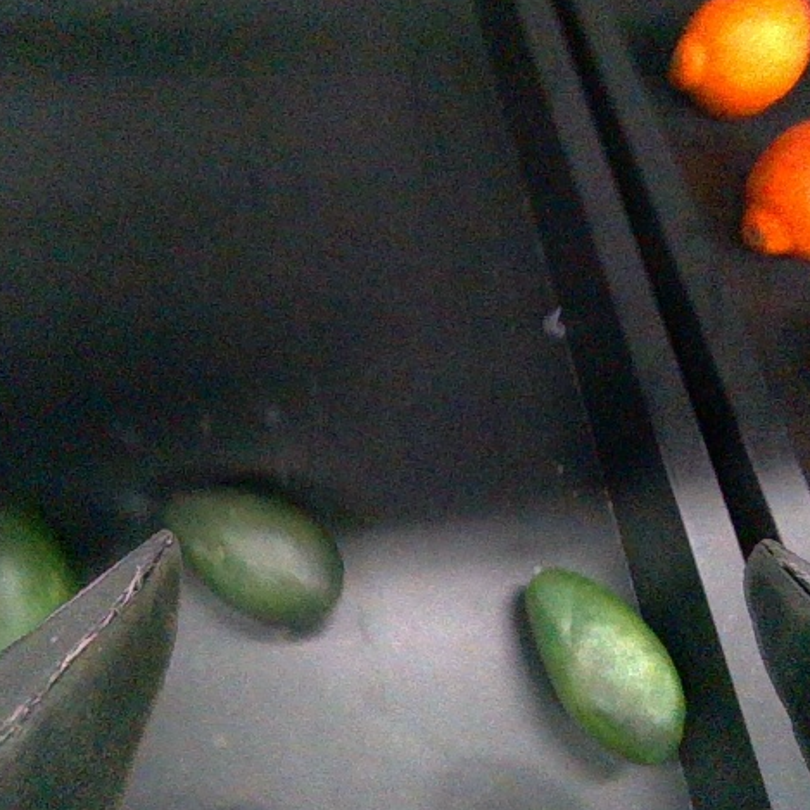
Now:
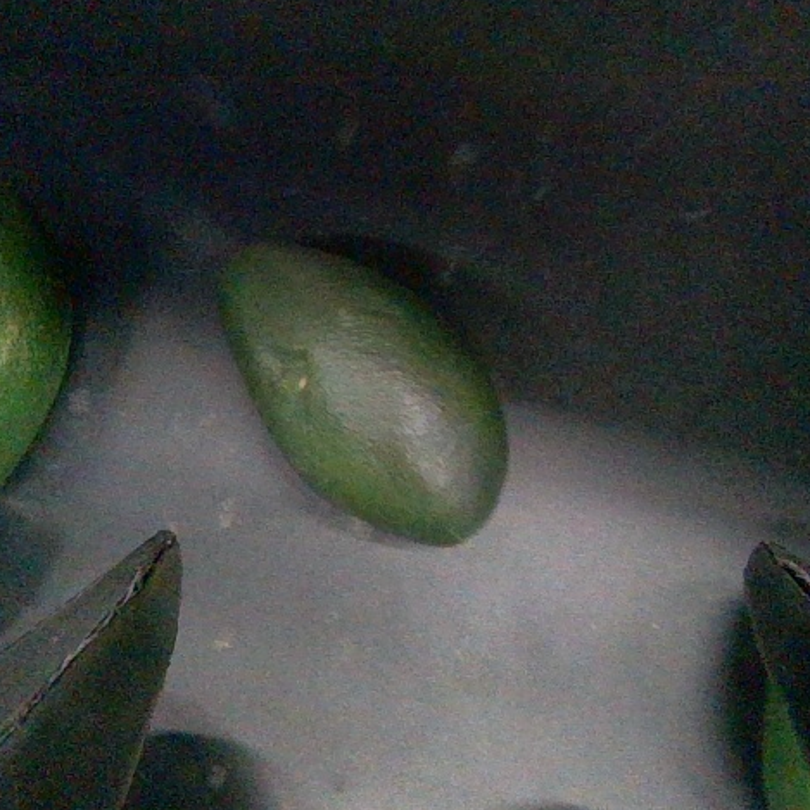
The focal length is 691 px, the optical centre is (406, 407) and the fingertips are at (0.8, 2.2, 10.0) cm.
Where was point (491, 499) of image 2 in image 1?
[339, 586]
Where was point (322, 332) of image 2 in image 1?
[225, 526]
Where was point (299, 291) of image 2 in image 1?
[208, 510]
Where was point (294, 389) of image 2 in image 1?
[219, 559]
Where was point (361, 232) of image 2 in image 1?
[230, 471]
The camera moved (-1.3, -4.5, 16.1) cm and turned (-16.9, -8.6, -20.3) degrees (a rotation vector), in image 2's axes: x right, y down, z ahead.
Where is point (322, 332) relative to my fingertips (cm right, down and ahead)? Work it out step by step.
Match in image 1: (225, 526)
Lens distortion: small
Without the rotation = (225, 526) rotated by (16.9, 8.6, 20.3) degrees = (337, 273)
Parallax in y = 273 - 332 = -59 px
Pixels from centre = 273 - 407 = -134 px
Depth = (focal length × move down - pixels from centre × move ahead) / parallax = (691 × (-4.5) - (-134) × 16.1) / (-59) = (-3109.5 - (-2157.4)) / (-59) = -952.1 / (-59) = 16.1 cm
Right of the camera = (x - centre x) × depth / focal length = (322 - 406) × 16.1 / 691 = -2.0 cm
Down from the camera = (y - centre y) × depth / focal length = (332 - 407) × 16.1 / 691 = -1.7 cm
From the fingertips = (right, down, depth) - fingertips = (-2.0, -1.7, 16.1) - (0.8, 2.2, 10.0) = (-2.8, -3.9, 6.1) cm
Between the fingers? no
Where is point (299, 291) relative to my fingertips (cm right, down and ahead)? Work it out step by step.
Match in image 1: (208, 510)
Lens distortion: small
Without the rotation = (208, 510) rotated by (16.9, 8.6, 20.3) degrees = (326, 253)
Parallax in y = 253 - 291 = -38 px
Pixels from centre = 253 - 407 = -154 px
Depth = (focal length × move down - pixels from centre × move ahead) / parallax = (691 × (-4.5) - (-154) × 16.1) / (-38) = (-3109.5 - (-2479.4)) / (-38) = -630.1 / (-38) = 16.6 cm
Right of the camera = (x - centre x) × depth / focal length = (299 - 406) × 16.6 / 691 = -2.6 cm
Down from the camera = (y - centre y) × depth / focal length = (291 - 407) × 16.6 / 691 = -2.8 cm
From the fingertips = (right, down, depth) - fingertips = (-2.6, -2.8, 16.6) - (0.8, 2.2, 10.0) = (-3.4, -5.0, 6.6) cm
Between the fingers? no
